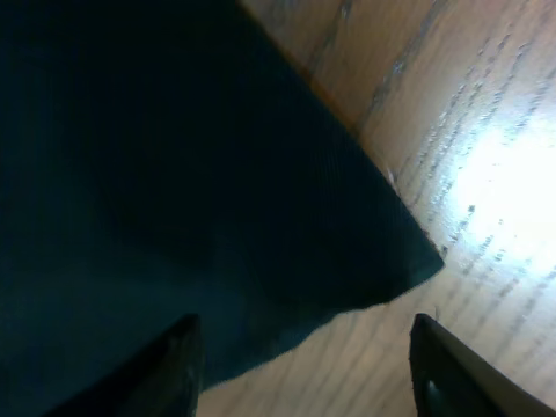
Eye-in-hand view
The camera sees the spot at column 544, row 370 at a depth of 0.110 m.
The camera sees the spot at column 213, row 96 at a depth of 0.090 m.
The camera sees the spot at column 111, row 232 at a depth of 0.111 m.
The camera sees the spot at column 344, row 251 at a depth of 0.103 m.
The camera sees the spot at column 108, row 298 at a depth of 0.122 m.
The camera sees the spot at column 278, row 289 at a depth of 0.113 m.
